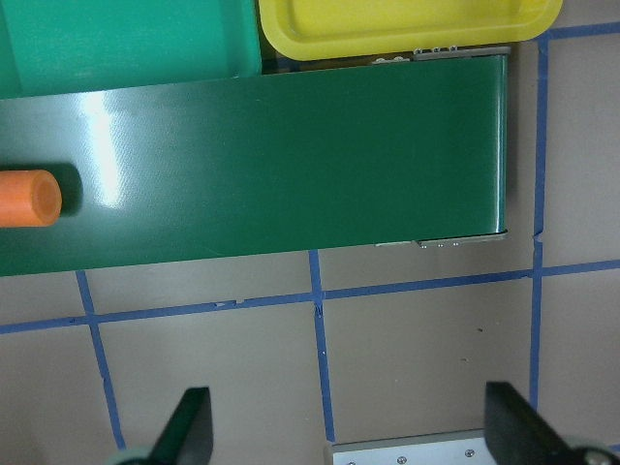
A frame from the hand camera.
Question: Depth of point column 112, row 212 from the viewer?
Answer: 38.7 centimeters.

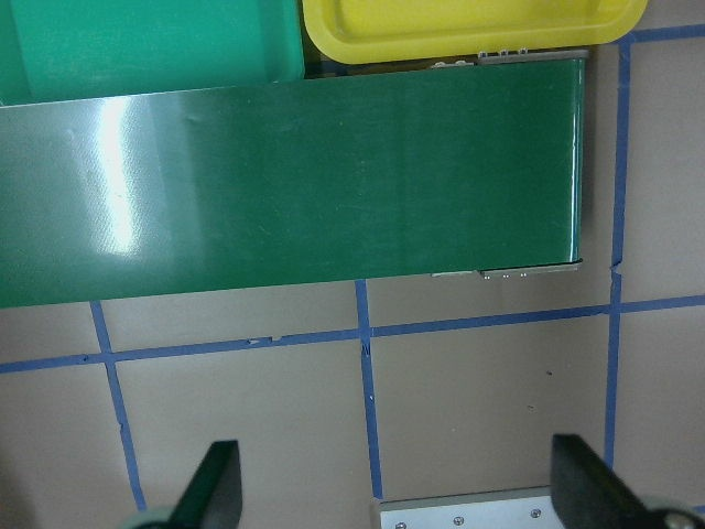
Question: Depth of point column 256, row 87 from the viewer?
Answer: 36.1 centimeters.

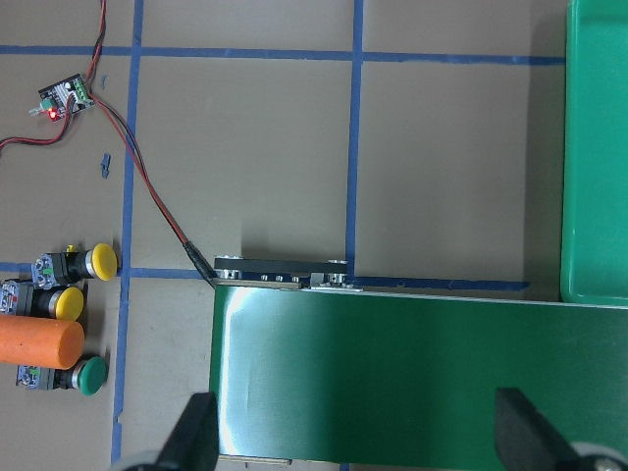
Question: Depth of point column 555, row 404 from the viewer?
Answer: 40.0 centimeters.

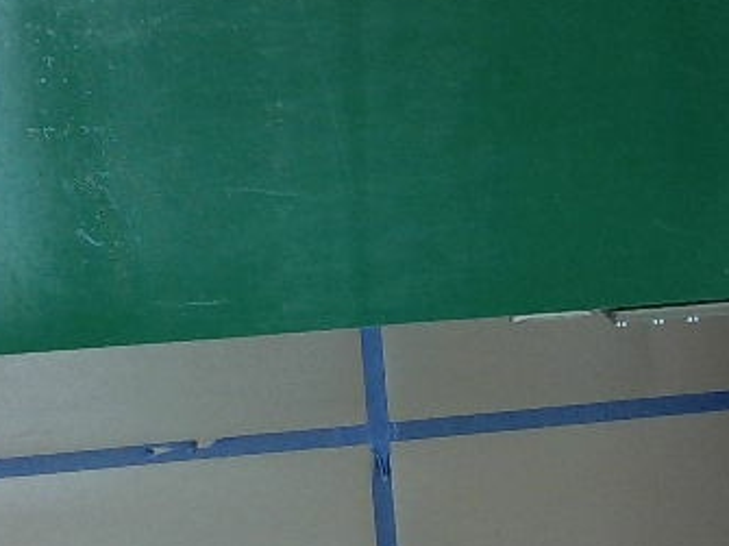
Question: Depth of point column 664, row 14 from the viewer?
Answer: 37.5 centimeters.

